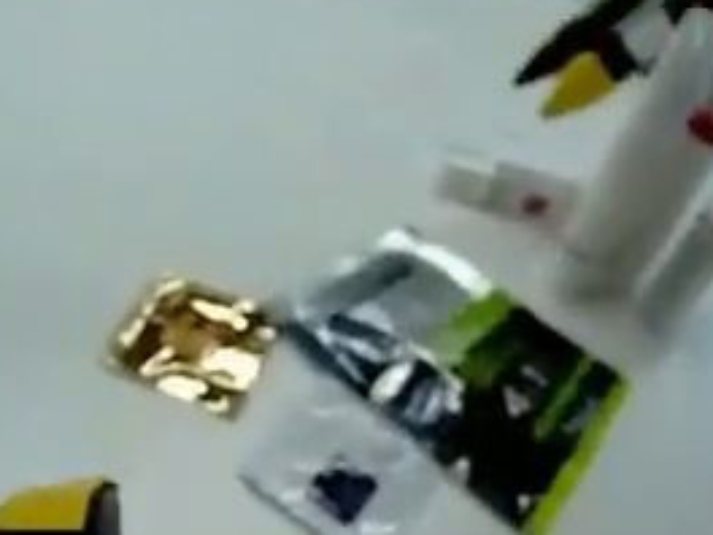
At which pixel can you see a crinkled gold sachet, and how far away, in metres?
[195, 341], 0.241 metres

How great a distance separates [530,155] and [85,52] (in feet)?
1.27

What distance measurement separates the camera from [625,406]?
274 mm

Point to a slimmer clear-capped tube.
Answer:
(706, 247)

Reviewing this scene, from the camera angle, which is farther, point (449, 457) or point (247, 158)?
point (247, 158)

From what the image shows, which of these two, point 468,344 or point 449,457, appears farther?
point 468,344

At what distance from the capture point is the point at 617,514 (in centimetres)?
22.2

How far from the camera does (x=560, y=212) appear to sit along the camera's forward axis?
0.37 meters

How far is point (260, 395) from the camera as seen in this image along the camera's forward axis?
0.23 meters

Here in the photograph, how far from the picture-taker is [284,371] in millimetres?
242

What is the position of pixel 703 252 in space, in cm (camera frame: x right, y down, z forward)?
(19.8, -0.7, 28.7)

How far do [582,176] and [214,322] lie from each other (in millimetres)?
357

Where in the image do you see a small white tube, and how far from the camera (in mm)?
(503, 190), 373 mm

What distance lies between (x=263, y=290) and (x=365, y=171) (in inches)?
5.43

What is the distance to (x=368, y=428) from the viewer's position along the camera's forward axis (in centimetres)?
23.0

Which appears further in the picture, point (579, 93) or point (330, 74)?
point (330, 74)

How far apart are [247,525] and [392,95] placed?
0.39m

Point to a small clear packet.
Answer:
(349,482)

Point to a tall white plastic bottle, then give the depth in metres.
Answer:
[654, 131], 0.255 metres

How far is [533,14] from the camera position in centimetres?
96.0

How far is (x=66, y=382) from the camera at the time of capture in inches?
8.15

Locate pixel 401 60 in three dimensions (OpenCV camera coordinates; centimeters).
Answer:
(4.3, -21.0, 55.8)
